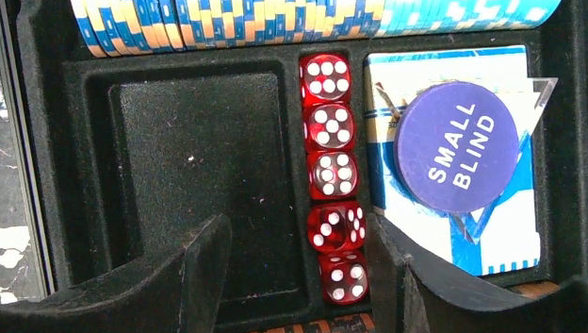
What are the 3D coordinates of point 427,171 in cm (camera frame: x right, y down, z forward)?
(4.7, 0.2, 14.2)

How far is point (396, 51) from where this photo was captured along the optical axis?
152mm

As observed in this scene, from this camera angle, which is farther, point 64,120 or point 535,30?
point 535,30

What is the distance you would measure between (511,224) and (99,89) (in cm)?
16.6

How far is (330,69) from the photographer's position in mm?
148

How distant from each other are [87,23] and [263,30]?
53 mm

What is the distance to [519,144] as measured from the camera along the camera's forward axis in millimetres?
151

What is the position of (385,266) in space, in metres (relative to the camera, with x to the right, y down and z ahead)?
(0.023, 0.025, 0.100)

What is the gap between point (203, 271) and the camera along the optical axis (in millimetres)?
112

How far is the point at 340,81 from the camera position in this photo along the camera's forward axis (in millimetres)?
149

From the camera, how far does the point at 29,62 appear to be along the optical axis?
0.407 feet

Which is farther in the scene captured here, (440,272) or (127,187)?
(127,187)

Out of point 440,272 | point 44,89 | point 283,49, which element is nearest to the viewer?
point 440,272

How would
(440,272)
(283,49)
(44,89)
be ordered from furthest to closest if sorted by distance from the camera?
(283,49), (44,89), (440,272)

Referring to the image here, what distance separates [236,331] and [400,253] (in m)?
0.09

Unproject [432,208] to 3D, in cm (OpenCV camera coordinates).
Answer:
(5.0, 1.5, 14.4)

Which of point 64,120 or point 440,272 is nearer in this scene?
point 440,272

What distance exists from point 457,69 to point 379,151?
44 millimetres

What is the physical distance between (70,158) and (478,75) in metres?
0.15

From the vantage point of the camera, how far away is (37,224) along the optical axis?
132 millimetres

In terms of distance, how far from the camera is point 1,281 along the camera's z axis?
0.562 feet

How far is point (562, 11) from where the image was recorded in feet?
0.48

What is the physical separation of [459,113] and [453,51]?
0.03 meters
